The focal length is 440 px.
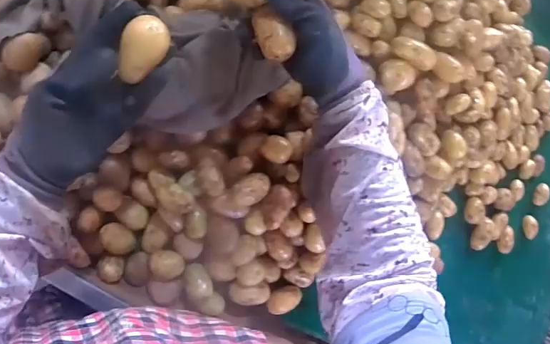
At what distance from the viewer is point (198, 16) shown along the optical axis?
49.1cm

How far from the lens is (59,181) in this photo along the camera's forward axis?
0.310 meters

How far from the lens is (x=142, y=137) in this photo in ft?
1.703

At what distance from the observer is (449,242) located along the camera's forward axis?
72.0 cm

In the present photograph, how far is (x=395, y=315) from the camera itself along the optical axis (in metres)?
0.332

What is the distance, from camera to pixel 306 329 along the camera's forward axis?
614 mm

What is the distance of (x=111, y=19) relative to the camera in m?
0.318

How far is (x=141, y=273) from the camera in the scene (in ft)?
1.700
